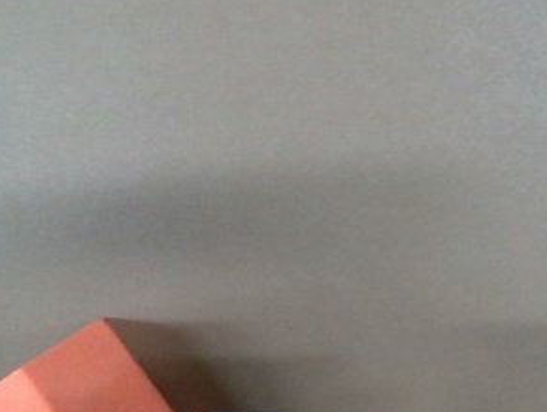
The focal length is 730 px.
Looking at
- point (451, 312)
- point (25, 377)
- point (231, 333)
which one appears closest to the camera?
point (25, 377)

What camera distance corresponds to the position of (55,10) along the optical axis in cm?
27.7

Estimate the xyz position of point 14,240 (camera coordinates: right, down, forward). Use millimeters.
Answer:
(-98, 14, 293)

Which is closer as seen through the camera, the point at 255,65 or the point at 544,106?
the point at 544,106

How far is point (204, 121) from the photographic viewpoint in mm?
270

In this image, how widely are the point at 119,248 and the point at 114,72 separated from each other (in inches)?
2.52

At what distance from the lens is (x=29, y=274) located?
293 mm

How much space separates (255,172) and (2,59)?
3.99 inches

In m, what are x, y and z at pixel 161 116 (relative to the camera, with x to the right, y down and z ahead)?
(-0.039, -0.032, 0.273)

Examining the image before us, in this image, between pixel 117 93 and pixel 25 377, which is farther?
pixel 117 93

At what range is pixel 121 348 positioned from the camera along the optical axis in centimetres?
28.7

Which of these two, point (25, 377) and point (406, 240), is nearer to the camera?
point (25, 377)

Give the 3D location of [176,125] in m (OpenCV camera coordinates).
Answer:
(-0.034, -0.028, 0.273)

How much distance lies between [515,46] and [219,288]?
5.38 inches

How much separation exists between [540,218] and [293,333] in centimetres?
9.9

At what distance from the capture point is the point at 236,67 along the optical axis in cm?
26.5

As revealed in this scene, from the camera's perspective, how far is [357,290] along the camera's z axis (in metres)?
0.26

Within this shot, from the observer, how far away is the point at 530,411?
25.4 cm

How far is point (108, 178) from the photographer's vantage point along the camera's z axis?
0.921ft

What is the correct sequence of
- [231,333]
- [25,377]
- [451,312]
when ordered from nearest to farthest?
[25,377] → [451,312] → [231,333]

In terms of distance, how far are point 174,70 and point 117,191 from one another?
4.9cm

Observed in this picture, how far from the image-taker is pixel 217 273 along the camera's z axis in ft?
0.91

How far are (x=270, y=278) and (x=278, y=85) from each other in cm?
6.9
